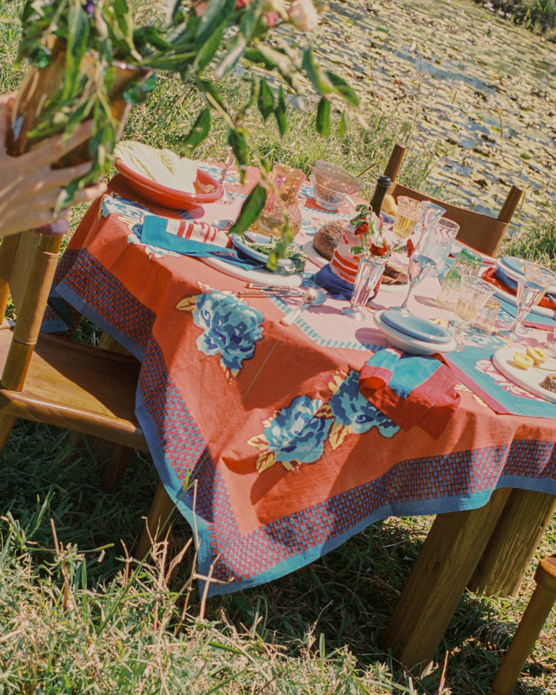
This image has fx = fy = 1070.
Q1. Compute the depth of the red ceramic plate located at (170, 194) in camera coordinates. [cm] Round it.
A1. 279 cm

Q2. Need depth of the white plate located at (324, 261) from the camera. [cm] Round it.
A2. 293 cm

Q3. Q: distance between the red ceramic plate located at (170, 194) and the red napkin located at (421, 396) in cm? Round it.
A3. 87 cm

